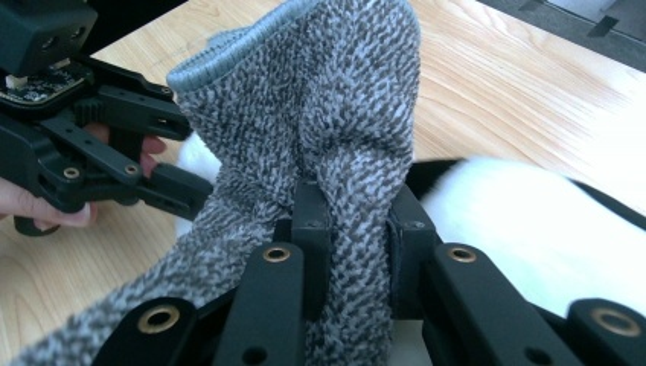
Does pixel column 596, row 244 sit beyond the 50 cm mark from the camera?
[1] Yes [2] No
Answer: 2
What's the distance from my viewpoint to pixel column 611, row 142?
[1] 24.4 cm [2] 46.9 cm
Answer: 1
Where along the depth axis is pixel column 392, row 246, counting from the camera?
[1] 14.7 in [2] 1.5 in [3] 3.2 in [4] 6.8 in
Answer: 3
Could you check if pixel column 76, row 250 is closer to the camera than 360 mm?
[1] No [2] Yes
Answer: 2
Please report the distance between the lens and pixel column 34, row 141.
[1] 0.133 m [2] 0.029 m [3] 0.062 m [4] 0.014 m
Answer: 1
